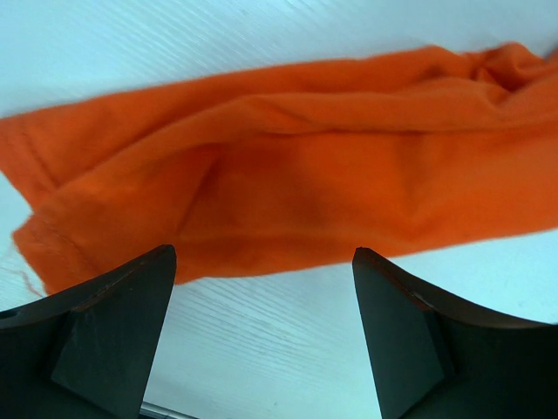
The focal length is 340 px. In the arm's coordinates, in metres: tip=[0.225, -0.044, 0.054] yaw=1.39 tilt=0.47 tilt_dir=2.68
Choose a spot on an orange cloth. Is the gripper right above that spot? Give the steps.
Orange cloth: at (274, 169)
Spot straight below the gripper: (256, 221)
Error right in the picture ~ 0.009 m
Error up in the picture ~ 0.026 m
Picture right, in the arm's axes = (cos(yaw), sin(yaw)) = (cos(1.39), sin(1.39)) = (0.180, 0.984)
Picture up, in the arm's axes = (-sin(yaw), cos(yaw)) = (-0.984, 0.180)
Move = error right * picture right + error up * picture up = 0.009 * (0.180, 0.984) + 0.026 * (-0.984, 0.180) = (-0.024, 0.014) m
Goal = tip + move = (0.225, -0.044) + (-0.024, 0.014) = (0.201, -0.030) m
Length of the move = sqrt((-0.024)**2 + 0.014**2) = 0.028 m
Lined up (within 0.02 m)? 0.028 >= 0.02, so no
